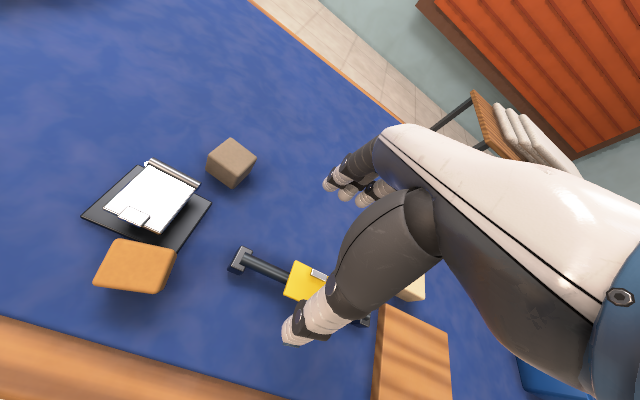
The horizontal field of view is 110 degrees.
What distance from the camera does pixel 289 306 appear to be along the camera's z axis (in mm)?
369

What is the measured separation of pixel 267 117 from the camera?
53.1cm

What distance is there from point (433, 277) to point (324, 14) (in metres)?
3.679

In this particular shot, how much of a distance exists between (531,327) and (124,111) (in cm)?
52.2

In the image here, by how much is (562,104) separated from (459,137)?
4.295 feet

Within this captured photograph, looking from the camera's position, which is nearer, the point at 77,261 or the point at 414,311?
the point at 77,261

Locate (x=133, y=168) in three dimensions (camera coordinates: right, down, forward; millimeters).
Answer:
(-276, -47, 335)

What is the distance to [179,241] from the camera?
32.4 centimetres

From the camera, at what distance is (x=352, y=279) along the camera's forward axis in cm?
11.7

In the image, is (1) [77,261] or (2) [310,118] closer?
(1) [77,261]

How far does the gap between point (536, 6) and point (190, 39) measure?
388.7 centimetres

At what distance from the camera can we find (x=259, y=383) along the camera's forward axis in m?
0.306

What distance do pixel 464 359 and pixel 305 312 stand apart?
570mm

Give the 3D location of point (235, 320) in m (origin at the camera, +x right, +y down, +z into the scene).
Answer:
(-0.121, 0.172, 0.323)

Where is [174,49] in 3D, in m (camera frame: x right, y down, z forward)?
(-0.309, -0.319, 0.479)

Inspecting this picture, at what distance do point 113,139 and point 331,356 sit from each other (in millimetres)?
483

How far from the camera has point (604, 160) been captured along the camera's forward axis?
355.1cm

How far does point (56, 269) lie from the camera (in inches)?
10.13

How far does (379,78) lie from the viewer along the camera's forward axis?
305.8 centimetres

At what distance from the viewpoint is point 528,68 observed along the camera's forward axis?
2.999 metres

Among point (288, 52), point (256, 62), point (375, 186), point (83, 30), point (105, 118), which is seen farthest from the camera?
point (288, 52)

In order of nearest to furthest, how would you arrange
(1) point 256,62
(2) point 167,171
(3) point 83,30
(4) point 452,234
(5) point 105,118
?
(4) point 452,234 < (2) point 167,171 < (5) point 105,118 < (3) point 83,30 < (1) point 256,62

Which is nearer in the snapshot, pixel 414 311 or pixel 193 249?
pixel 193 249
